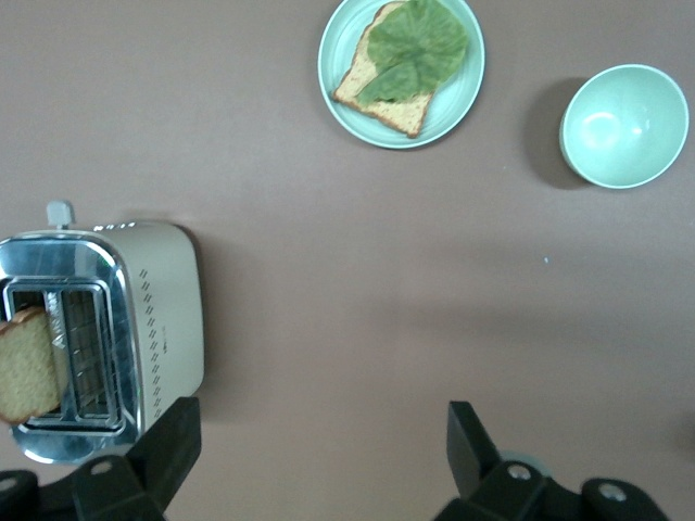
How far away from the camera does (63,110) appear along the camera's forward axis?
22.22 inches

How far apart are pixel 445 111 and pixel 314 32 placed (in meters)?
0.19

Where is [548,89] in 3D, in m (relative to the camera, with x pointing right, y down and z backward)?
(0.246, -0.218, -0.518)

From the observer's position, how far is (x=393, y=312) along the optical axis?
579mm

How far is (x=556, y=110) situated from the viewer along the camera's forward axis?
1.713 feet

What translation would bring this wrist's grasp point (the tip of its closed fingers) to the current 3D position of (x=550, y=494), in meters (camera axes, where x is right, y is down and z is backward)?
(0.059, -0.006, 0.062)

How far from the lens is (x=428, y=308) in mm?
574

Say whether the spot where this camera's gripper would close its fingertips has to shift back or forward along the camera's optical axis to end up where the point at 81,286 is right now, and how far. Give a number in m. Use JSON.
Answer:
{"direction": "forward", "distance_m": 0.247}

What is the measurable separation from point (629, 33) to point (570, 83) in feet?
0.28

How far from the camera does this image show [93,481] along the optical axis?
0.10m

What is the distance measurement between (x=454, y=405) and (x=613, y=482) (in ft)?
0.17

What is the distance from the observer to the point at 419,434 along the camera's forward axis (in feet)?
1.99

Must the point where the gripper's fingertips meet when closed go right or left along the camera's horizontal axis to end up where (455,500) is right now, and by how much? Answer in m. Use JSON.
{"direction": "right", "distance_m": 0.033}

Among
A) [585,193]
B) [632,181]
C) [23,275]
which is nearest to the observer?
[23,275]

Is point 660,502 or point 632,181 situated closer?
point 632,181

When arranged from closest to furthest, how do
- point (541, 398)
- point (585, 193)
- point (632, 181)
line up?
point (632, 181) → point (585, 193) → point (541, 398)

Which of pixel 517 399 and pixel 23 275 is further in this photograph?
pixel 517 399

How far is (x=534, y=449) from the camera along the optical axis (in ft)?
1.96

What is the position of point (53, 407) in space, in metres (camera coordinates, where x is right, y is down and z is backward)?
(-0.316, 0.151, -0.443)

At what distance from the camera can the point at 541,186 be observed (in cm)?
53.8

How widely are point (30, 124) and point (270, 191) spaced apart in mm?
344

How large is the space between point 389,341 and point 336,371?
0.09 m

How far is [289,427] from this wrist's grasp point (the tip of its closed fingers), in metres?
0.49

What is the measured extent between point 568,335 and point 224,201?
50.1cm

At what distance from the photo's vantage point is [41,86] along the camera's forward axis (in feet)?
1.84

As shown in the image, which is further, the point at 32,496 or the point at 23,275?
the point at 23,275

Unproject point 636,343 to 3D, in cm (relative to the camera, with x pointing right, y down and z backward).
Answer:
(38.5, 10.5, -56.2)
